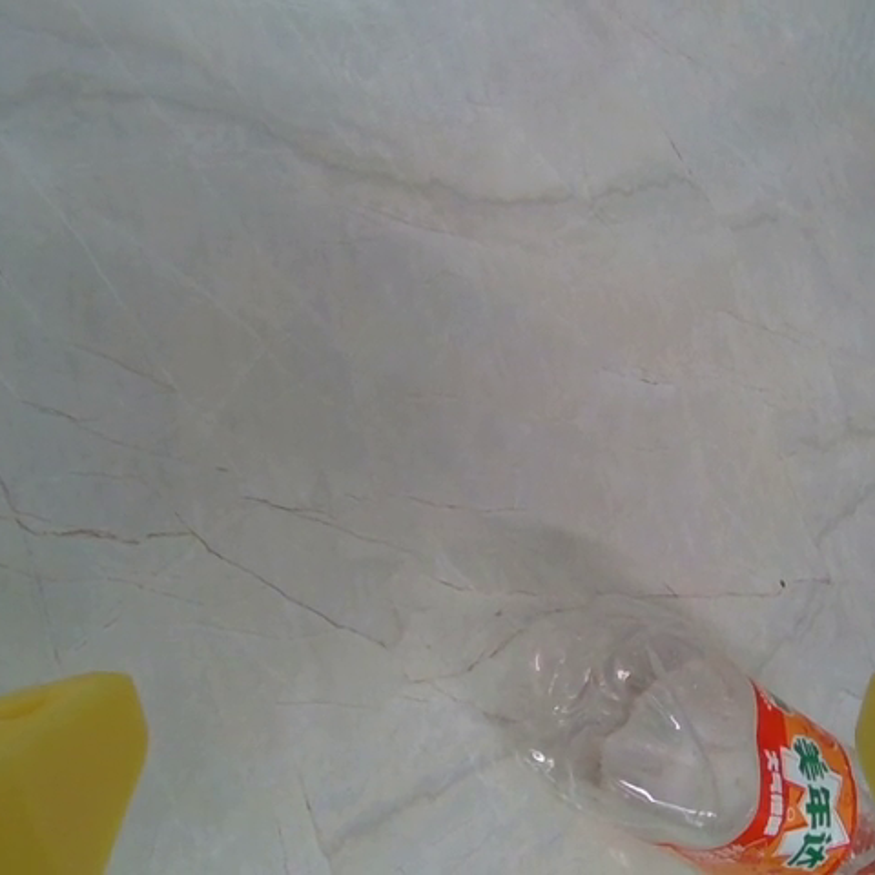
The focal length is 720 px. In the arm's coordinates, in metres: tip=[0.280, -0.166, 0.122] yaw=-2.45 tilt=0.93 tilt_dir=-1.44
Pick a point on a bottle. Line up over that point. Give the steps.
Bottle: at (699, 739)
Spot straight below the gripper: (252, 685)
Offset right in the image ≈ 0.097 m
Offset up in the image ≈ -0.014 m
Image right, in the arm's axes = (cos(yaw), sin(yaw)) = (cos(-2.45), sin(-2.45)) = (-0.770, -0.638)
Image up, in the arm's axes = (-sin(yaw), cos(yaw)) = (0.638, -0.770)
Move = offset right × image right + offset up × image up = 0.097 × (-0.770, -0.638) + (-0.014) × (0.638, -0.770) = (-0.084, -0.051) m
Goal = tip + move = (0.280, -0.166) + (-0.084, -0.051) = (0.196, -0.217) m
Length of the move = √((-0.084)² + (-0.051)²) = 0.098 m
Already lined up (within 0.02 m)? 0.098 ≥ 0.02, so no
